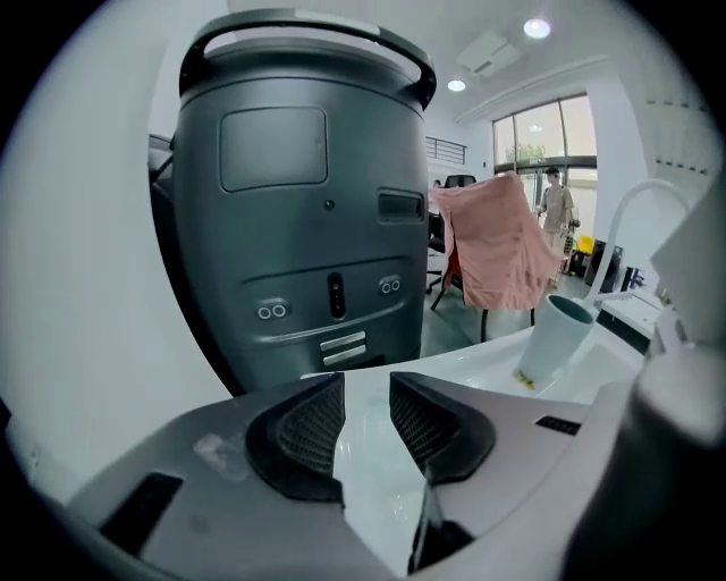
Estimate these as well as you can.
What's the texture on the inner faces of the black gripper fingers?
A raised grid-like, bumpy texture.
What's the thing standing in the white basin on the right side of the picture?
It's a pale grey-green cup, tilted over in the basin.
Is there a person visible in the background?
Yes, someone is standing near the big windows.
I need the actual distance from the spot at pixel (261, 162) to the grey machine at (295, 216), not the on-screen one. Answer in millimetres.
96mm
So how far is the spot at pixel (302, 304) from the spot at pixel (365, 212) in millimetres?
197mm
